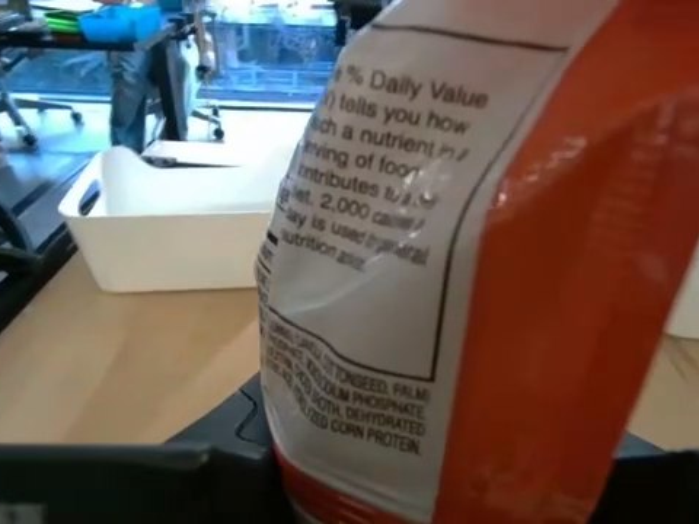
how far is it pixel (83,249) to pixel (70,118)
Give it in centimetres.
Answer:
About 304.2 centimetres, straight-line.
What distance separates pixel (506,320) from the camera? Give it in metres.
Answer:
0.047 metres from the camera.
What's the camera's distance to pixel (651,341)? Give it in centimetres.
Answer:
Approximately 4.7 centimetres.
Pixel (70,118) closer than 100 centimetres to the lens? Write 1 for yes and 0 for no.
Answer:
0
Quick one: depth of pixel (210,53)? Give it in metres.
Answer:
Somewhere near 2.136 metres.
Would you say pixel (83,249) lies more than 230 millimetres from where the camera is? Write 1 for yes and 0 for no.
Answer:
1
